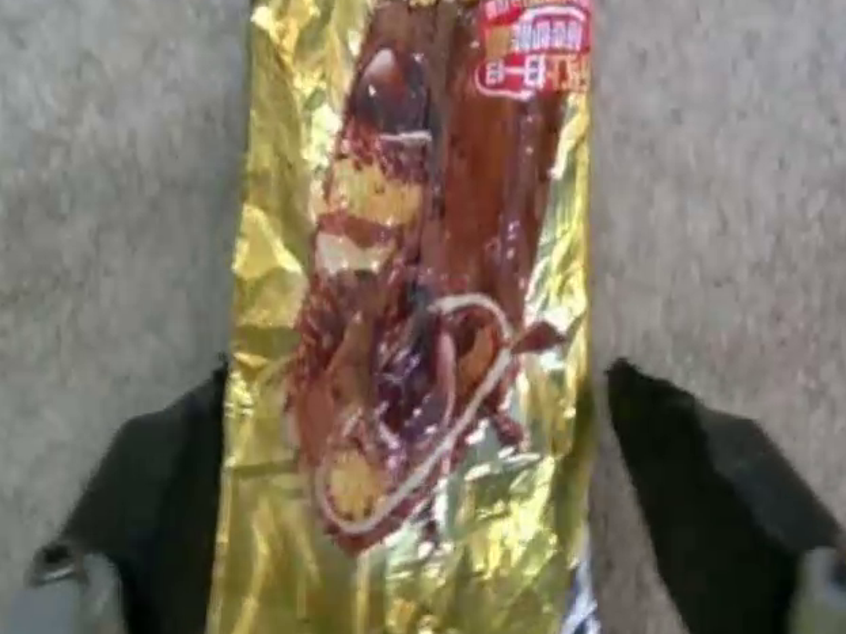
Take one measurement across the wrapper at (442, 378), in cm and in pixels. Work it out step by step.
Actual size: about 6.5 cm
Endpoints: (230, 378), (592, 378)
Apparent size = 592 - 230 = 362 px
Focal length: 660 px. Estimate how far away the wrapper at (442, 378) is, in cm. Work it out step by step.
Distance = focal length * actual size / apparent size = 660 * 6.5 / 362 = 11.9 cm
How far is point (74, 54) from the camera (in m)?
0.138
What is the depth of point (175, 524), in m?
0.095
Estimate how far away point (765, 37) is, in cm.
15.9
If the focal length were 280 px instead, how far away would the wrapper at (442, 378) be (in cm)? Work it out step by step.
Distance = focal length * actual size / apparent size = 280 * 6.5 / 362 = 5.0 cm
